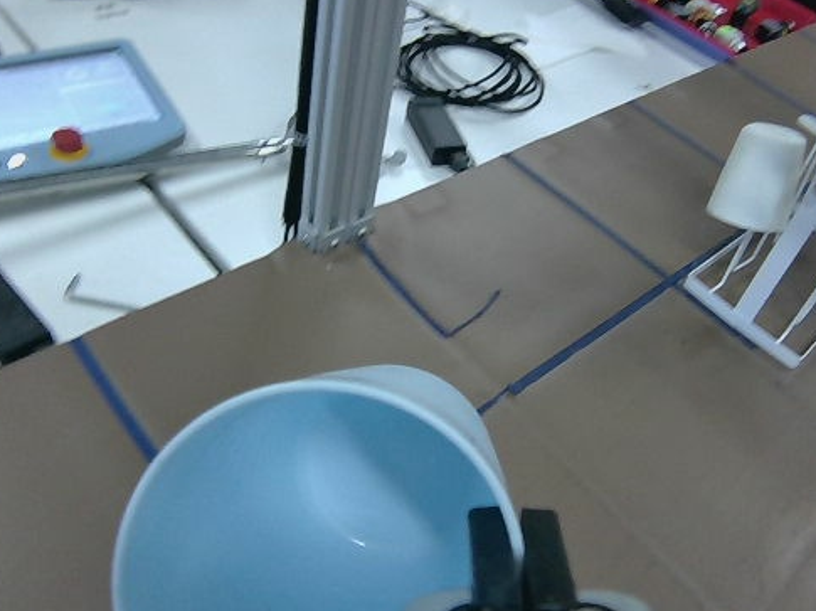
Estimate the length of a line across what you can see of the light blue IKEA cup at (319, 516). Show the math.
Real size ≈ 7.4 cm
Opposite edges: (114, 554), (502, 483)
Size in the image = √((502 − 114)² + (554 − 483)²) = 394 px
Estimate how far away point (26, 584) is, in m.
0.463
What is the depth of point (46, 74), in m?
0.891
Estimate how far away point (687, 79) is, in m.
1.093
